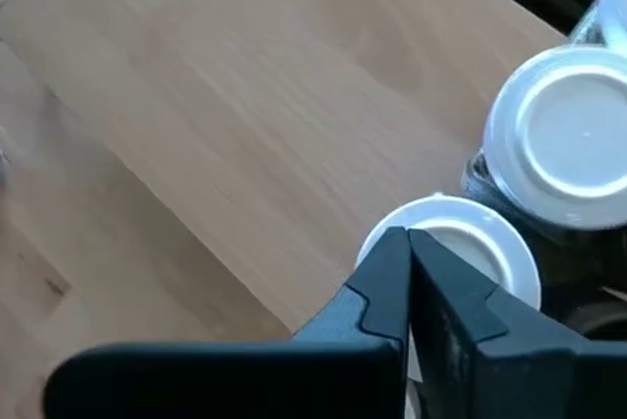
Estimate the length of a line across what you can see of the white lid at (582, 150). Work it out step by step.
Real span ≈ 4.4 cm
Edges: (556, 222), (618, 53)
Span in pixels = √((618 − 556)² + (222 − 53)²) = 180 px
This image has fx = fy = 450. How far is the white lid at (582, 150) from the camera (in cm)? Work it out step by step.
Distance = focal length × real span / span in pixels = 450 × 4.4 / 180 = 11.0 cm
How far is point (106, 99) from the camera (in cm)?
25.9
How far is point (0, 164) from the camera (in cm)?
32.0
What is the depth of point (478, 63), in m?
0.220
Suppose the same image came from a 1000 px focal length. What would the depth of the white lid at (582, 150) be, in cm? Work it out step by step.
Distance = focal length × real span / span in pixels = 1000 × 4.4 / 180 = 24.4 cm
